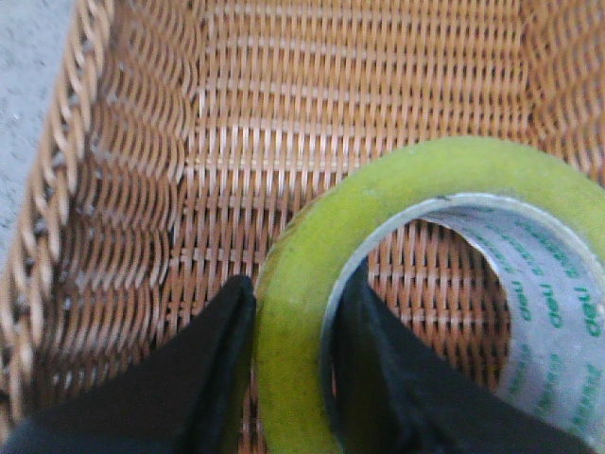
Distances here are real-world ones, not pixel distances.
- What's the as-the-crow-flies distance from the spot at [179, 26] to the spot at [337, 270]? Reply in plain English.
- In the real scene, the spot at [179, 26] and the spot at [337, 270] are separated by 15.5 cm, point to point.
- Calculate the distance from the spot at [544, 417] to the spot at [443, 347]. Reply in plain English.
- In the real scene, the spot at [544, 417] and the spot at [443, 347] are separated by 5.3 cm, point to point.
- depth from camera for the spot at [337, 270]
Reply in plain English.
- The spot at [337, 270] has a depth from the camera of 11.0 cm.
